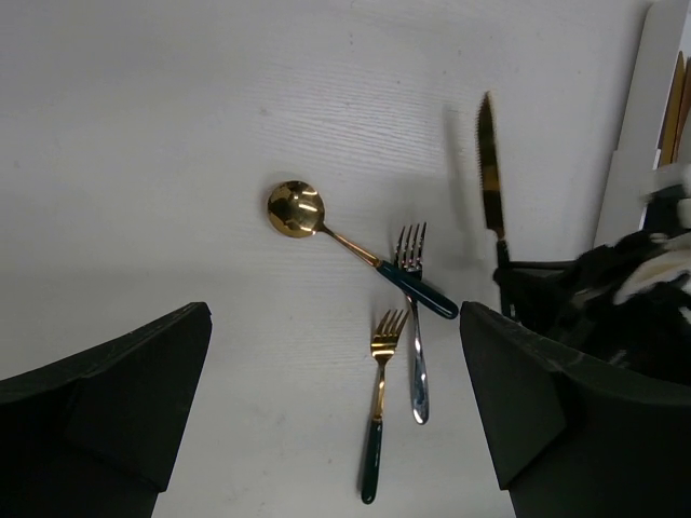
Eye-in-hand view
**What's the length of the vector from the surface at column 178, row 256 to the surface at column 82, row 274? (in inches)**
2.4

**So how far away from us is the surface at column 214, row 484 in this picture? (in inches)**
13.3

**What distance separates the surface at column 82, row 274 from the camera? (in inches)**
10.9

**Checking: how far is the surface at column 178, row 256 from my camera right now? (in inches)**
11.6

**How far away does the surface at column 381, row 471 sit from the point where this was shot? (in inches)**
15.3

